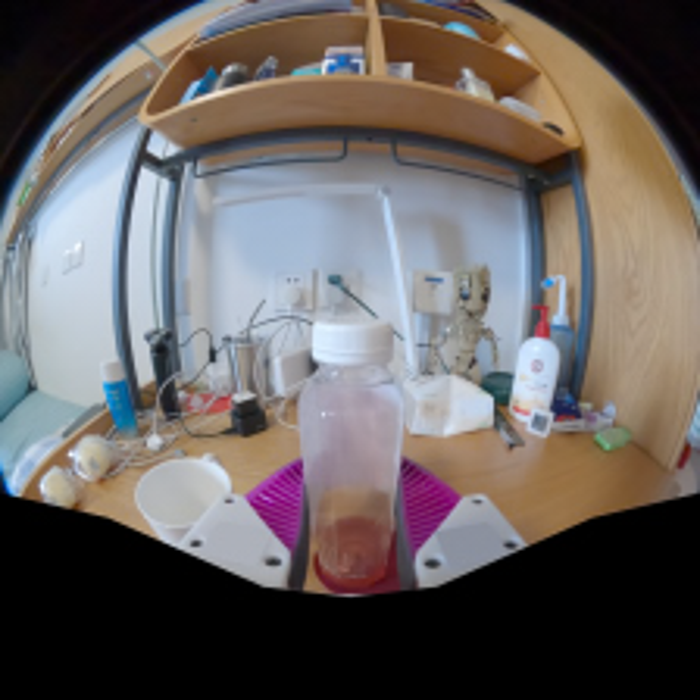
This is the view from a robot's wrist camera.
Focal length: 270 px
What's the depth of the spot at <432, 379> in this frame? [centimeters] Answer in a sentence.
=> The distance between the lens and the spot at <432, 379> is 39.3 cm.
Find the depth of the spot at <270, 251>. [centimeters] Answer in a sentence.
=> The spot at <270, 251> appears at a camera distance of 51.2 cm.
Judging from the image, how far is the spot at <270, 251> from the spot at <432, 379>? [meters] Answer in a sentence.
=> The Euclidean distance from the spot at <270, 251> to the spot at <432, 379> measures 0.392 m.
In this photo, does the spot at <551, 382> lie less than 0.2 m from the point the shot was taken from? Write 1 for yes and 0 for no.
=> 0
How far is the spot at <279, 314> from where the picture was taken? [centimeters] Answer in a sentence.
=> The spot at <279, 314> appears at a camera distance of 53.3 cm.
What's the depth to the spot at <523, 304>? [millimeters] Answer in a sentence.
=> In this image, the depth of the spot at <523, 304> is roughly 561 mm.
